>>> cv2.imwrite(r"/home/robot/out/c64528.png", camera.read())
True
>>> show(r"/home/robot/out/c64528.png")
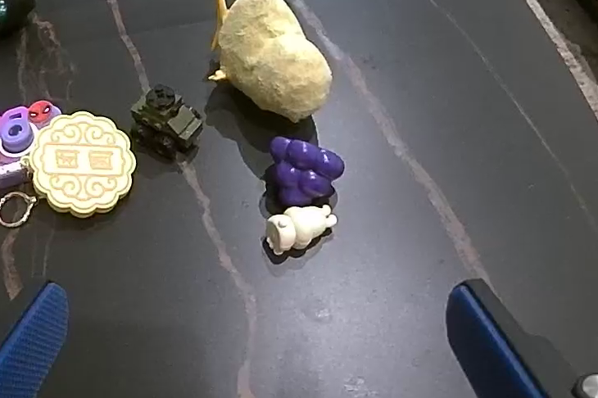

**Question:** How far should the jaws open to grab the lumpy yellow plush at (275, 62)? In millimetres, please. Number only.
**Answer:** 55

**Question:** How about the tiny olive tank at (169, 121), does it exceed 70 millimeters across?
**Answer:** no

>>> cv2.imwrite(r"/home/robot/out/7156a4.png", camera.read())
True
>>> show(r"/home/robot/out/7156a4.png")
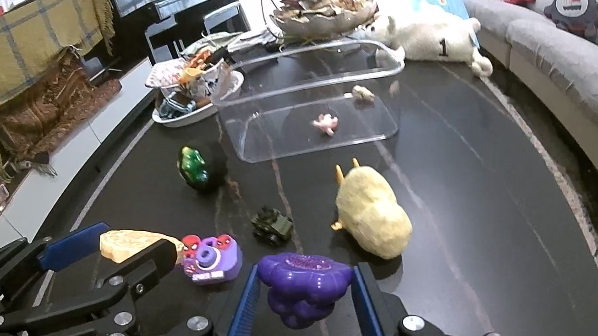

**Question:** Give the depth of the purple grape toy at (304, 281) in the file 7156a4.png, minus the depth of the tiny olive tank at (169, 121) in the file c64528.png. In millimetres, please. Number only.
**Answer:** -165

